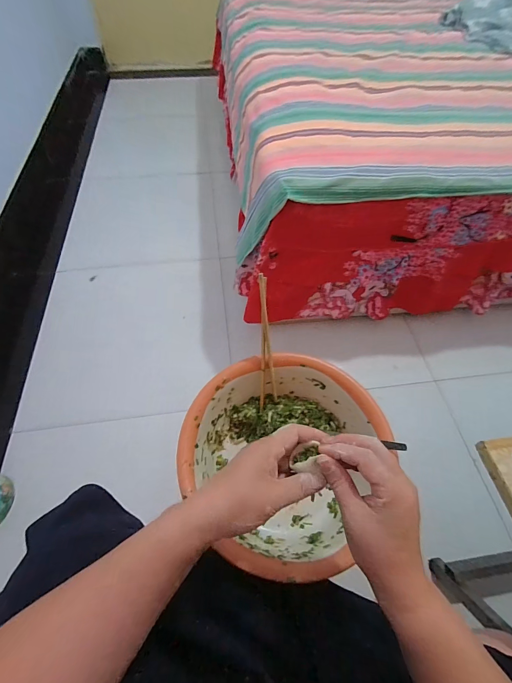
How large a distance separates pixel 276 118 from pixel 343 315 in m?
0.551

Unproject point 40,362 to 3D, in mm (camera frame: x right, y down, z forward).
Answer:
(-635, 63, 946)

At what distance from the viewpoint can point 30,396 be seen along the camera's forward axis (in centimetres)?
88.9

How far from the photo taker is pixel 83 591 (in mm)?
241

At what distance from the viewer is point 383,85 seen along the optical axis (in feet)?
3.011

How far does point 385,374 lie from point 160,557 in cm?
91.6

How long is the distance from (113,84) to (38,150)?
924mm

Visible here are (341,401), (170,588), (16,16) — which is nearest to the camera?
(170,588)

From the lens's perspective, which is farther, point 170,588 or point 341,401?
point 341,401

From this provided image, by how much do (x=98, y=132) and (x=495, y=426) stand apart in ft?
7.141

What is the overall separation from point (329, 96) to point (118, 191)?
99.8 centimetres

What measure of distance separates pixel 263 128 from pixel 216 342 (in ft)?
1.941

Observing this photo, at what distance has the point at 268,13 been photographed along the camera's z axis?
126.7cm

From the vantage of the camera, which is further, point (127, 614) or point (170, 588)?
point (170, 588)

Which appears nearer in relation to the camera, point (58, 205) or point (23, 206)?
point (23, 206)

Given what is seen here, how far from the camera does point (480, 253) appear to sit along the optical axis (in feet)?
2.961

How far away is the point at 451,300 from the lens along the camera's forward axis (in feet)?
3.406

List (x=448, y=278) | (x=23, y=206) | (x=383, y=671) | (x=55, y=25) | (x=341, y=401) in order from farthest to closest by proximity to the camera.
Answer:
(x=55, y=25), (x=23, y=206), (x=448, y=278), (x=341, y=401), (x=383, y=671)

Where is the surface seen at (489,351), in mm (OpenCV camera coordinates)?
(834, 36, 1146)

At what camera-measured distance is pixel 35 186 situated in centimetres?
135.7

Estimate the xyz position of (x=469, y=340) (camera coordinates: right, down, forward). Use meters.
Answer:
(0.777, -0.003, 1.166)

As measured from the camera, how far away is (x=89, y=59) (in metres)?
2.003

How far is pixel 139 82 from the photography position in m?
2.004
